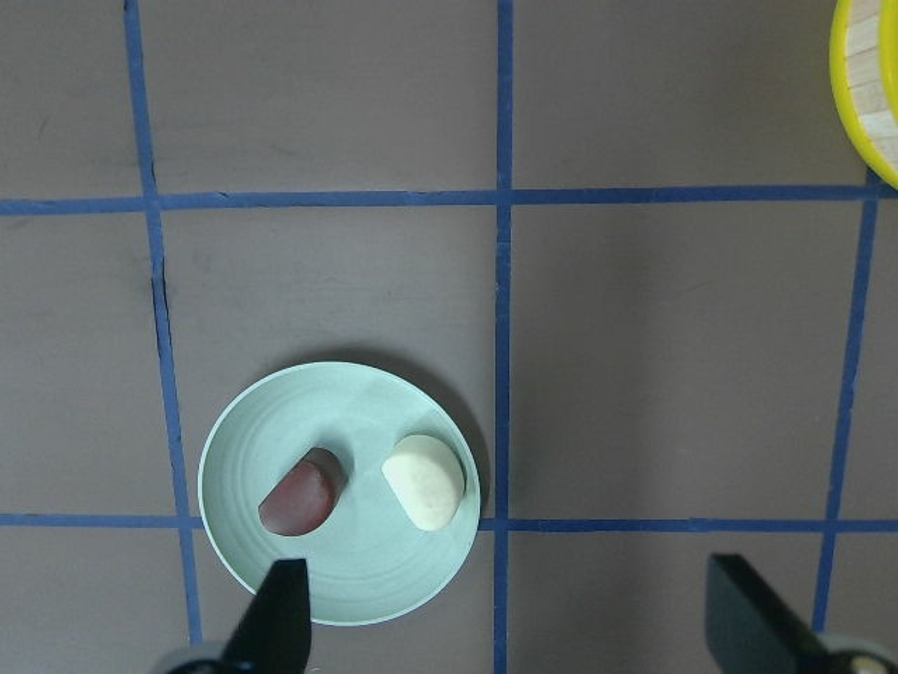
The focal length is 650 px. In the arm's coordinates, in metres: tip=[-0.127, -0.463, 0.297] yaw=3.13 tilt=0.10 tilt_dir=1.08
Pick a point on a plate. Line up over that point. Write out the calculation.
Plate: at (365, 590)
Spot straight below the gripper: (491, 336)
Error right in the image ≈ -0.094 m
Error up in the image ≈ -0.191 m
Image right, in the arm's axes = (cos(yaw), sin(yaw)) = (cos(3.13), sin(3.13)) = (-1.000, 0.012)
Image up, in the arm's axes = (-sin(yaw), cos(yaw)) = (-0.012, -1.000)
Move = error right * image right + error up * image up = -0.094 * (-1.000, 0.012) + (-0.191) * (-0.012, -1.000) = (0.096, 0.190) m
New position = tip + move = (-0.127, -0.463) + (0.096, 0.190) = (-0.031, -0.273) m
Length of the move = sqrt(0.096^2 + 0.190^2) = 0.213 m
Lined up to begin with (within 0.02 m)? 0.213 >= 0.02, so no
